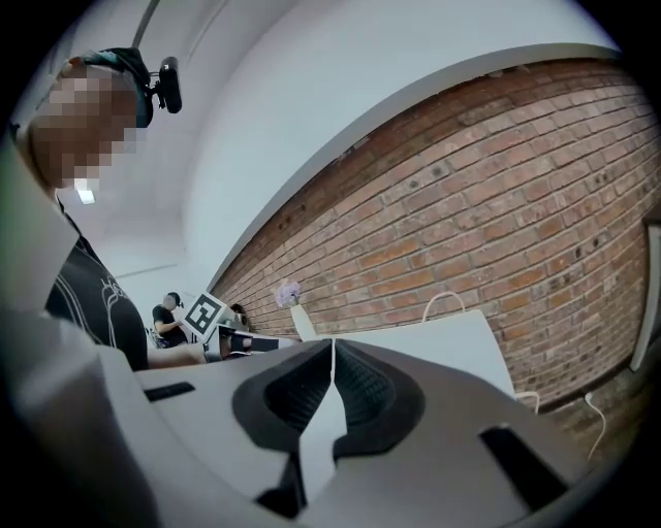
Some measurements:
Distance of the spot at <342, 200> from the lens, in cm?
The depth is 60.0 cm.
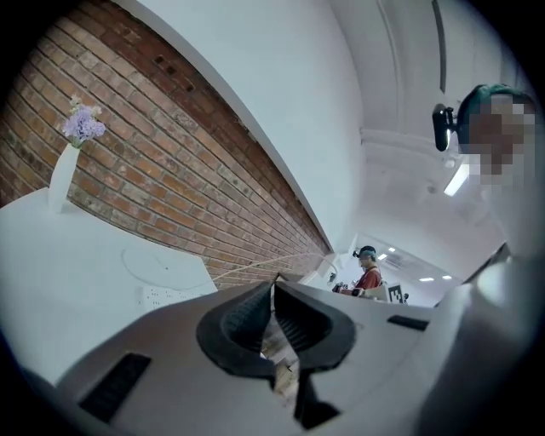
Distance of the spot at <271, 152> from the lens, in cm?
The depth is 63.3 cm.
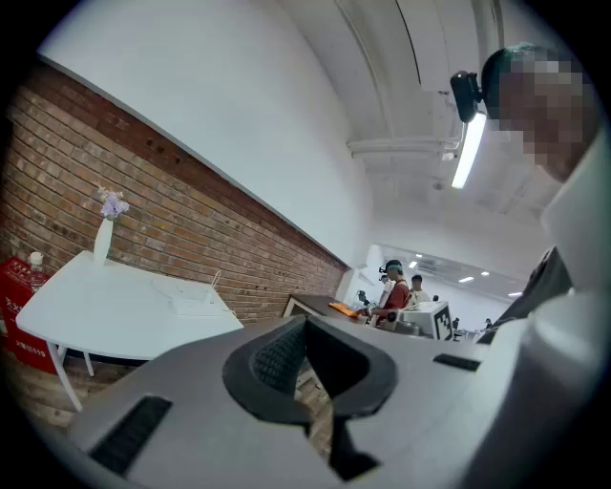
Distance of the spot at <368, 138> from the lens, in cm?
The depth is 175.1 cm.
